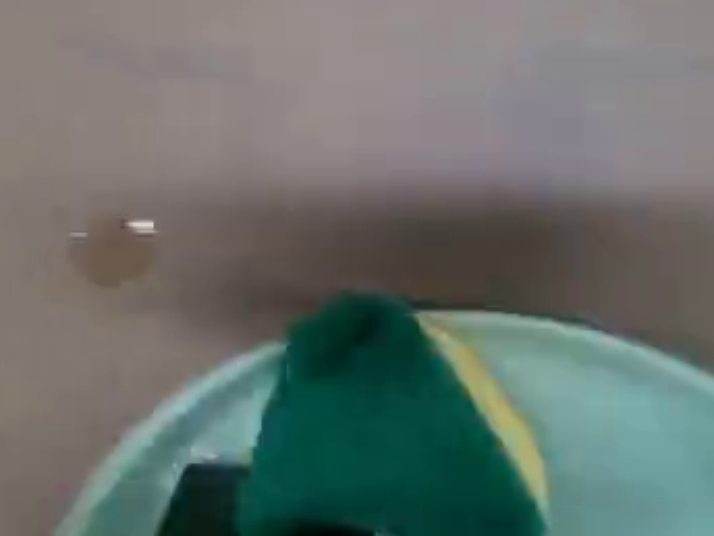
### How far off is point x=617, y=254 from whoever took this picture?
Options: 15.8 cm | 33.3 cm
15.8 cm

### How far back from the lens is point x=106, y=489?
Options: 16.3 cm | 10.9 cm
16.3 cm

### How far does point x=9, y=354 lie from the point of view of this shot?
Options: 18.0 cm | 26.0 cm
18.0 cm

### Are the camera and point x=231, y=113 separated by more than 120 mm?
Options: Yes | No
Yes

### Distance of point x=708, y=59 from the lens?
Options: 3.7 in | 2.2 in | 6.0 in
6.0 in

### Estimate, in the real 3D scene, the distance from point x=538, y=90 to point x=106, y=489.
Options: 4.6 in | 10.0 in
4.6 in

